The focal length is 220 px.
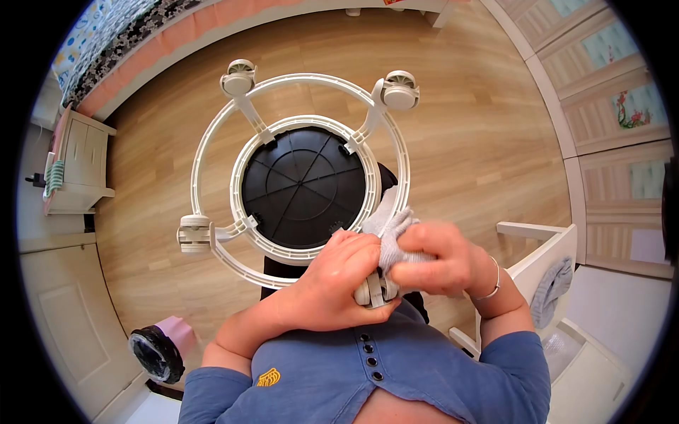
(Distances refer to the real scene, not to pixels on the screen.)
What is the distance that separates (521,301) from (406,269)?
25.3cm

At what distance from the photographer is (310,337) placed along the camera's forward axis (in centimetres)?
20.7

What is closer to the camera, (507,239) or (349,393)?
(349,393)

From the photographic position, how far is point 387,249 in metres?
0.170

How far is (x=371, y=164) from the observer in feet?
1.104

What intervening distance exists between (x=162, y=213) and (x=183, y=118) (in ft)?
1.542

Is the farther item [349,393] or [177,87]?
[177,87]

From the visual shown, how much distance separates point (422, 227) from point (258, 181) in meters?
0.273

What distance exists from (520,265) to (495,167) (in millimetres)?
662

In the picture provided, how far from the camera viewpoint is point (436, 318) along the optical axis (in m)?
0.948

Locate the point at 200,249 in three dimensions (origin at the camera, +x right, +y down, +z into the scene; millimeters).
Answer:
(-148, 36, 176)

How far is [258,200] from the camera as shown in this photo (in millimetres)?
329

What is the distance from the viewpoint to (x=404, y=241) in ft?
0.562

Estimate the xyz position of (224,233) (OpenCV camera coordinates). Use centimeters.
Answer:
(-18.1, 3.0, 27.6)

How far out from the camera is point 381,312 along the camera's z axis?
179mm

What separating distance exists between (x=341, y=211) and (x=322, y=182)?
2.12 inches

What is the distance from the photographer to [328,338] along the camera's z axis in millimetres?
205

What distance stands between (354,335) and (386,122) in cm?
25.6

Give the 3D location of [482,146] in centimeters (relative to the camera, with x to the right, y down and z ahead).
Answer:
(66.5, -33.4, 90.1)

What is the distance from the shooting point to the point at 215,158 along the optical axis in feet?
3.149
